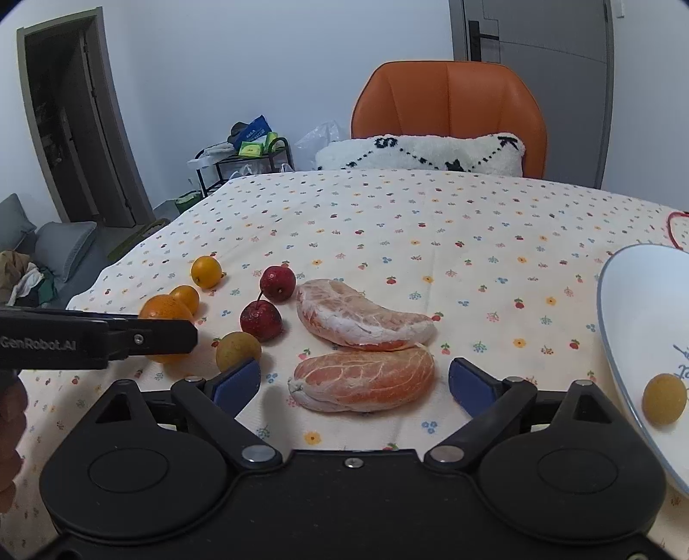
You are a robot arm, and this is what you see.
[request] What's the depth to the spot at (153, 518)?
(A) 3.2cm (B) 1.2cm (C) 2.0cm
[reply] (A)
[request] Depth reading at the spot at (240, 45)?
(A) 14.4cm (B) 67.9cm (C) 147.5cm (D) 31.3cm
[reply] (C)
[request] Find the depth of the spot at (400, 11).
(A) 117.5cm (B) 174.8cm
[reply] (A)
